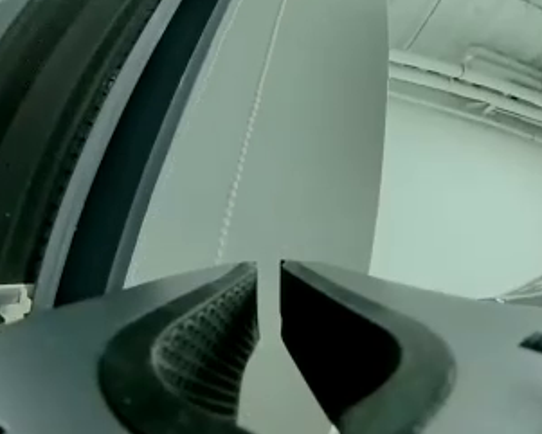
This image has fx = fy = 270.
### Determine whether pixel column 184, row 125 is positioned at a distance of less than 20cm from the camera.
Nope

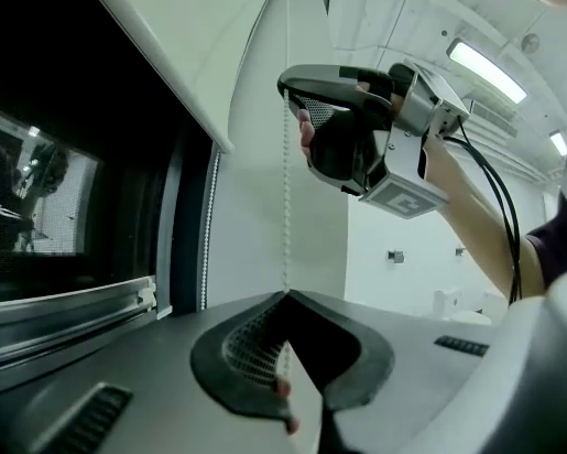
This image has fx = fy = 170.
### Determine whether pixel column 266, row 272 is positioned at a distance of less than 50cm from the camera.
Yep

